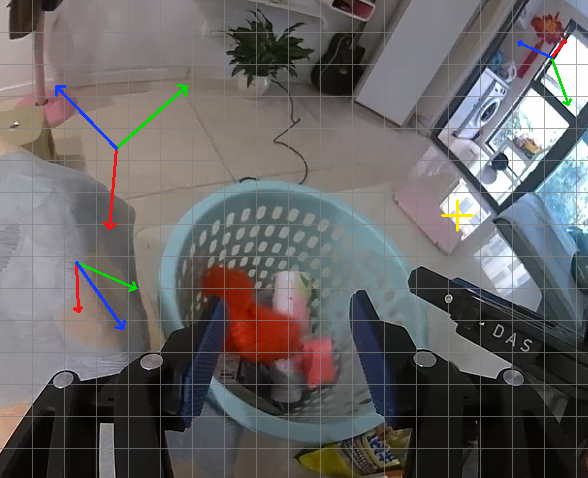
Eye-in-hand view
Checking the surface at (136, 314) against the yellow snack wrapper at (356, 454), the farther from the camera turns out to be the yellow snack wrapper at (356, 454).
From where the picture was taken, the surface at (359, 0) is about 1.51 meters away.
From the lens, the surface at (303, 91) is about 2.03 meters away.
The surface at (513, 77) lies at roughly 2.44 meters from the camera.
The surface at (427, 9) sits 1.52 meters from the camera.
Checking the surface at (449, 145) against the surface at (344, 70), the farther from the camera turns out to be the surface at (449, 145).
